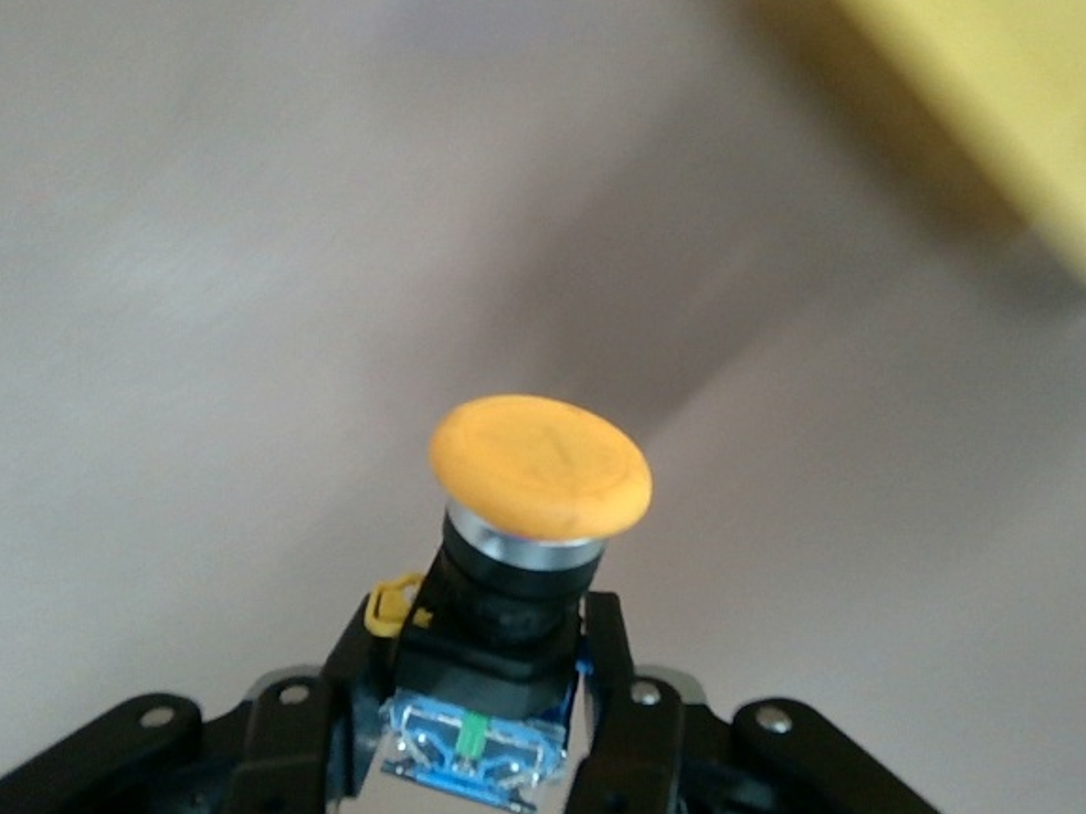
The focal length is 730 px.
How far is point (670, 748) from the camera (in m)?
0.10
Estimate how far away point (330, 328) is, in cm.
22.6
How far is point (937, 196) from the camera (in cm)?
23.1
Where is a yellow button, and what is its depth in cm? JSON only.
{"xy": [540, 468], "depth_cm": 11.9}
